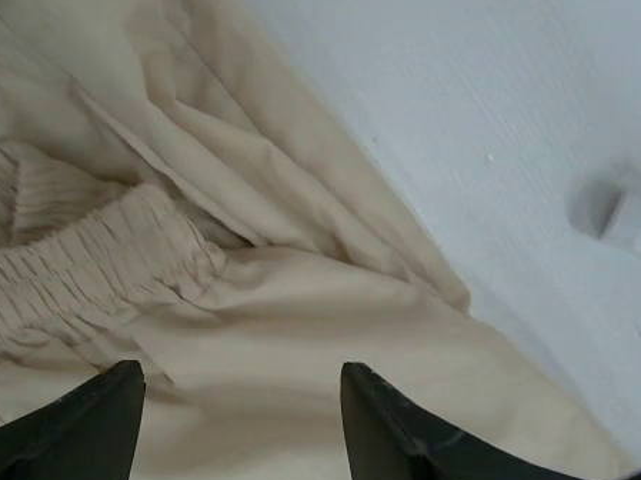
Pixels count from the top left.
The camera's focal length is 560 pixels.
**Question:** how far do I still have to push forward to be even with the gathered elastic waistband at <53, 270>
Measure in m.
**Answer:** 0.075 m

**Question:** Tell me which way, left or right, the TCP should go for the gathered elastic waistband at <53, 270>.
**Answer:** Left

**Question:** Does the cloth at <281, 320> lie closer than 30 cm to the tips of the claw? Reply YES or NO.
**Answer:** YES

